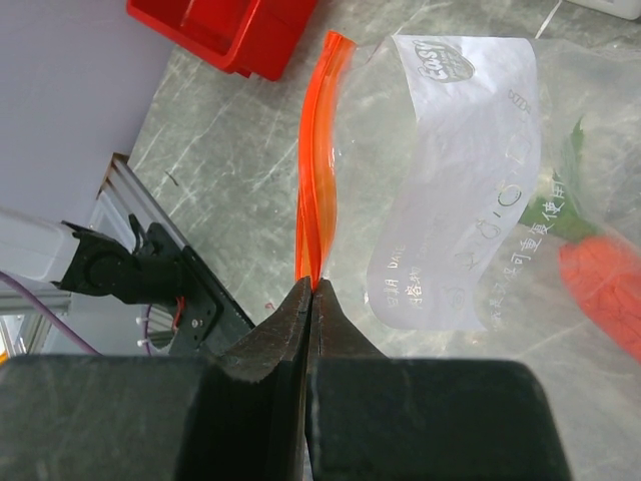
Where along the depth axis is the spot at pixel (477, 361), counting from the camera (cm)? 3.4 cm
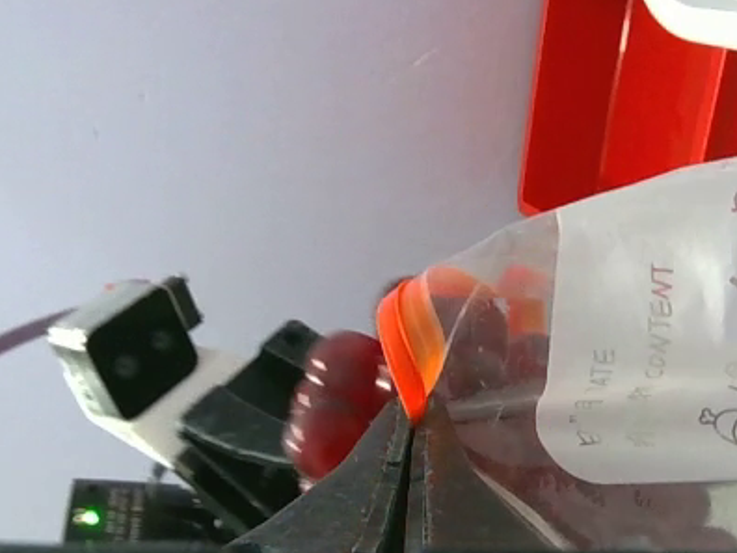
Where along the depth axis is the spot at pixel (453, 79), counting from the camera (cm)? 69.2 cm
